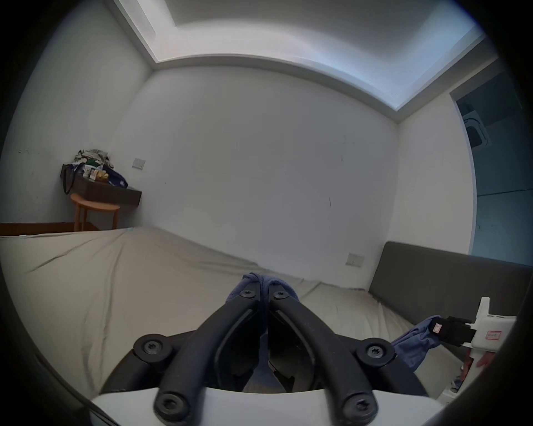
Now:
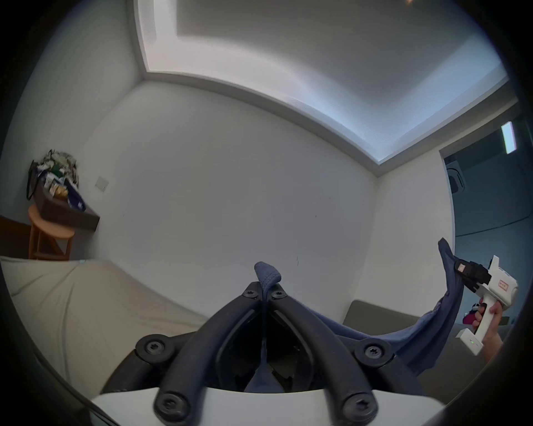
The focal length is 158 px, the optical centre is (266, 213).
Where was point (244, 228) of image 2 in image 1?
[277, 174]
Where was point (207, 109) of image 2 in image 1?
[224, 81]
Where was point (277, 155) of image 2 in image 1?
[297, 109]
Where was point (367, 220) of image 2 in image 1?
[392, 164]
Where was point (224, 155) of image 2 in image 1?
[249, 116]
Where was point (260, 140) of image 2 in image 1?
[279, 98]
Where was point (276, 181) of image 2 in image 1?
[300, 131]
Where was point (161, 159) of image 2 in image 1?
[192, 130]
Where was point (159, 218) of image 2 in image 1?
[199, 178]
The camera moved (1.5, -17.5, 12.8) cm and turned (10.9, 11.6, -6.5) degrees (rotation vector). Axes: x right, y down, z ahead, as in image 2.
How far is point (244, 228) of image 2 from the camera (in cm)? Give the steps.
Same point in image 1: (277, 174)
Lens distortion: small
With the camera's turn undone = (277, 174) rotated by (-10.9, -11.6, 6.5) degrees = (248, 204)
Parallax in y = 204 - 228 = -24 px
Pixels from centre = 204 - 213 = -9 px
Depth = (focal length * move down - pixels from centre * move ahead) / parallax = (158 * (-17.5) - (-9) * 12.8) / (-24) = (-2765 - (-115.2)) / (-24) = -2649.8 / (-24) = 110.4 cm
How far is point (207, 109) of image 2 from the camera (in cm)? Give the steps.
Same point in image 1: (224, 81)
Lens distortion: too large to triangulate
Depth: about 123.1 cm
